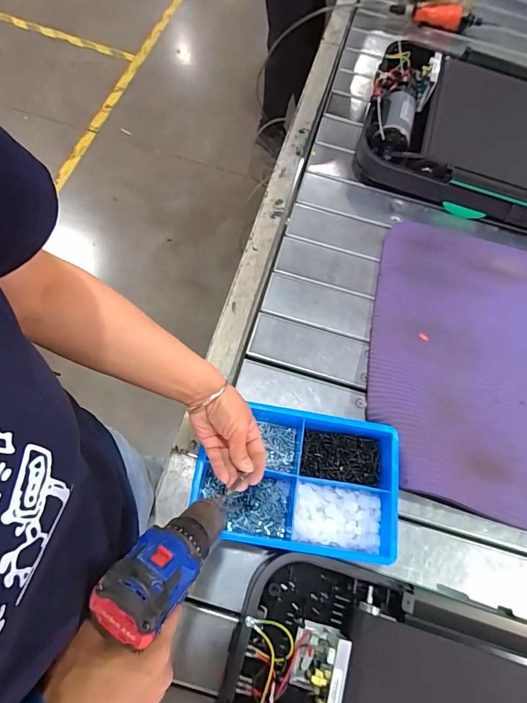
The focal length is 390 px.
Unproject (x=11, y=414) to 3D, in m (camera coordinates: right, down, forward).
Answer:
(-0.120, 0.031, 0.183)

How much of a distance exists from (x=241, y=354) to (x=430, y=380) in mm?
352

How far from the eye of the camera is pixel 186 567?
0.31m

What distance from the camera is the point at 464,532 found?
635mm

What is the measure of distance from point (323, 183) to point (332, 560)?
0.79 meters

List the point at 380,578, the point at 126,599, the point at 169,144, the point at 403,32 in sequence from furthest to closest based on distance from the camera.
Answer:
the point at 169,144
the point at 403,32
the point at 380,578
the point at 126,599

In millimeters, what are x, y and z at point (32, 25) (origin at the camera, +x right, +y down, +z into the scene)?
(-1073, -1496, 1872)

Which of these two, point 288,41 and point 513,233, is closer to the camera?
point 513,233

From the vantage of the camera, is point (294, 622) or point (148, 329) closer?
point (148, 329)

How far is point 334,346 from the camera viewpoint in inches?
29.79

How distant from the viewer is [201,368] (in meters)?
0.45

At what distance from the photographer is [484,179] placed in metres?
0.85

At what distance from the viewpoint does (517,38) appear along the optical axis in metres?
1.22

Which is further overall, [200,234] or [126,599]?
[200,234]

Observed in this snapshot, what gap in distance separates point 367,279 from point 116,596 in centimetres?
71.4

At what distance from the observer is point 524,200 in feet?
2.77

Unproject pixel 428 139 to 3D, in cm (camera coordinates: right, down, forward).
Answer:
(44.1, -55.9, 108.6)

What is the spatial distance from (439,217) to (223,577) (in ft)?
2.88

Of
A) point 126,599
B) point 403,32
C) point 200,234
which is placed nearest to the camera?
point 126,599

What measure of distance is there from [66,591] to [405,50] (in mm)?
1267

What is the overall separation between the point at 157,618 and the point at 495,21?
5.493 ft

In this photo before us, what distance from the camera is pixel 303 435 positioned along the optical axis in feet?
2.12

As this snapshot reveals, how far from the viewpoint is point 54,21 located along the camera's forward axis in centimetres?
214.0
